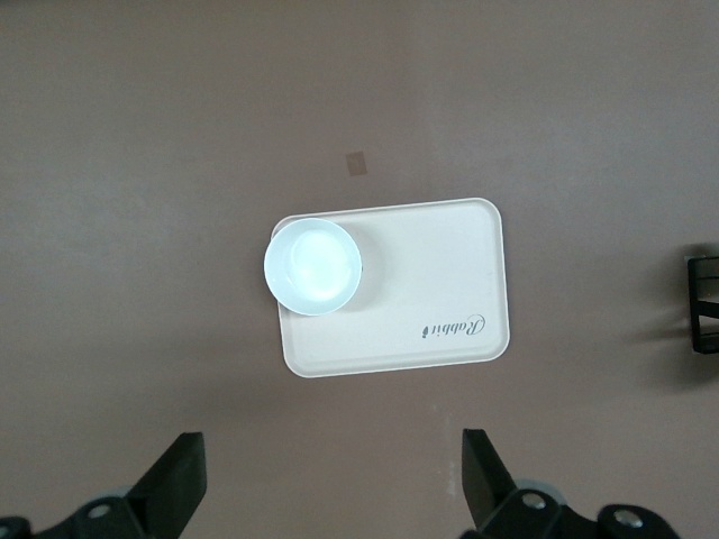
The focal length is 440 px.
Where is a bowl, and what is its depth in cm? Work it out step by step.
Location: (312, 261)
Edge pixels: (264, 266), (361, 266)
Apparent size = 361 - 264 = 97 px
Physical size ≈ 12.1 cm
Depth = focal length × physical size / apparent size = 440 × 12.1 / 97 = 54.9 cm
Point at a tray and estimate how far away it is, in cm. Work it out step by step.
Location: (428, 305)
Edge pixels: (384, 208), (399, 368)
Apparent size = √((399 - 384)² + (368 - 208)²) = 161 px
Physical size ≈ 21.9 cm
Depth = focal length × physical size / apparent size = 440 × 21.9 / 161 = 59.9 cm
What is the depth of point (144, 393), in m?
0.602
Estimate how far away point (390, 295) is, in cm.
58.9
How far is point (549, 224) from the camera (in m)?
0.581
